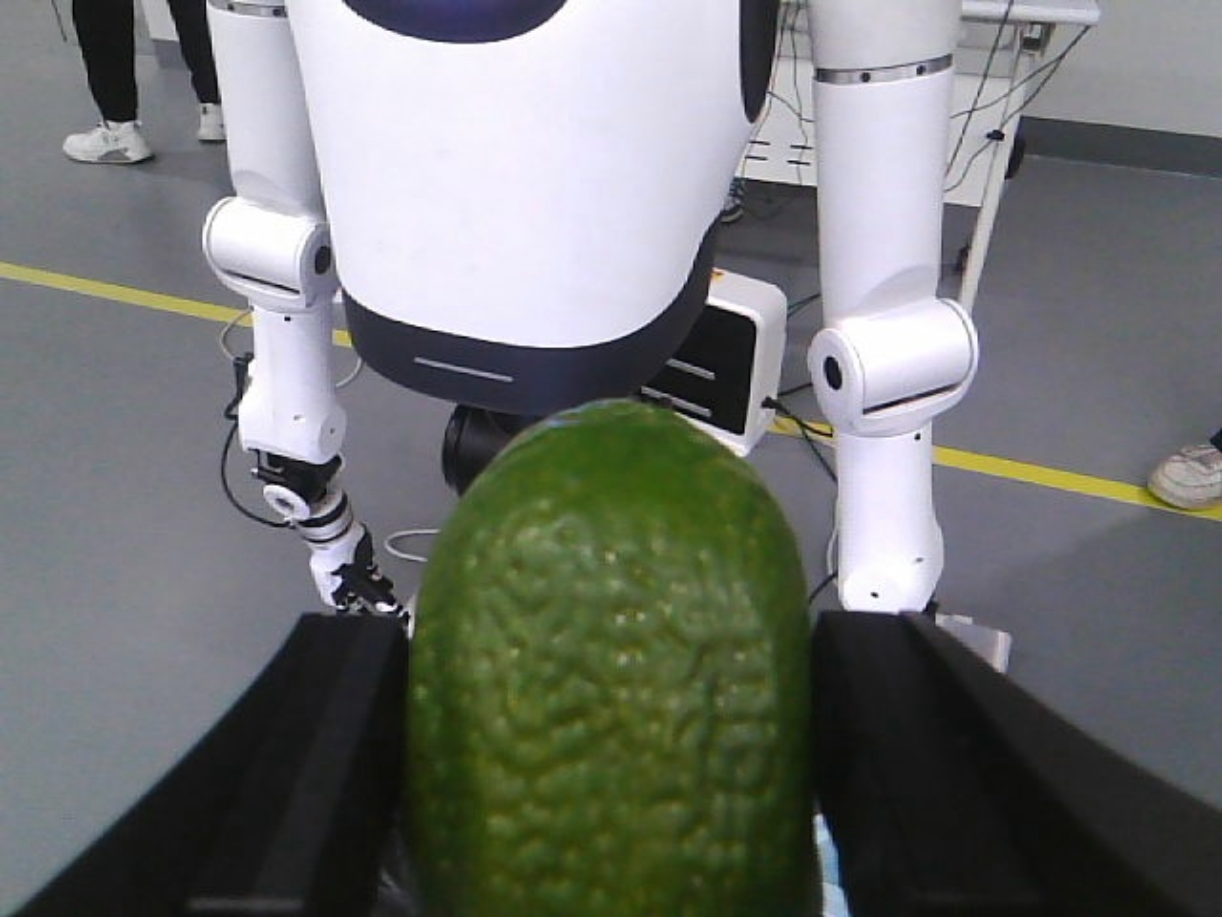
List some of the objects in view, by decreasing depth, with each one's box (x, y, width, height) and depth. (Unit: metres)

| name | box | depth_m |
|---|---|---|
| white sneaker | [63, 120, 90, 44] | 3.150 |
| white sneaker | [1148, 443, 74, 67] | 1.779 |

